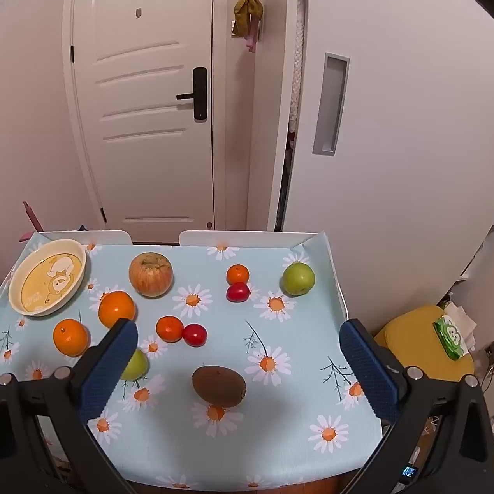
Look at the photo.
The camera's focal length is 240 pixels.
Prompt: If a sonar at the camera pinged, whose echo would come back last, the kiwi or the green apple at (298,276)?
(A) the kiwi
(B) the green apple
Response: B

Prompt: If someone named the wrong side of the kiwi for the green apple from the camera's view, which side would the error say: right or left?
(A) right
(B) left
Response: B

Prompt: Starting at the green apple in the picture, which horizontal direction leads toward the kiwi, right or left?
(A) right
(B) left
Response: B

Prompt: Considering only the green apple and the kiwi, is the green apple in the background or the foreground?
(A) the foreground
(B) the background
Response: B

